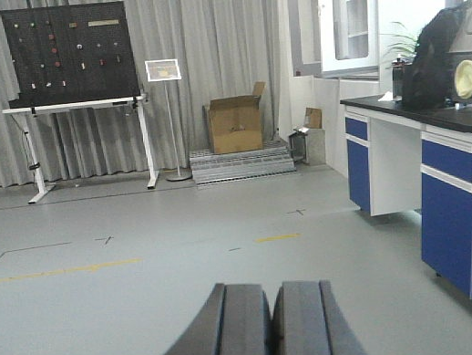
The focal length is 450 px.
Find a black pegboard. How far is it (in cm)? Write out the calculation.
Location: (72, 54)
Endpoints: (13, 58), (131, 47)
Span in the image = sqrt((131 - 13)**2 + (58 - 47)**2) = 119 px
Physical span ~ 95.7 cm
Depth = focal length * physical span / span in the image = 450 * 95.7 / 119 = 361.9 cm
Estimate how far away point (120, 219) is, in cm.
337.7
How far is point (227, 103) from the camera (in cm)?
421.0
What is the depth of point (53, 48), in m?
3.78
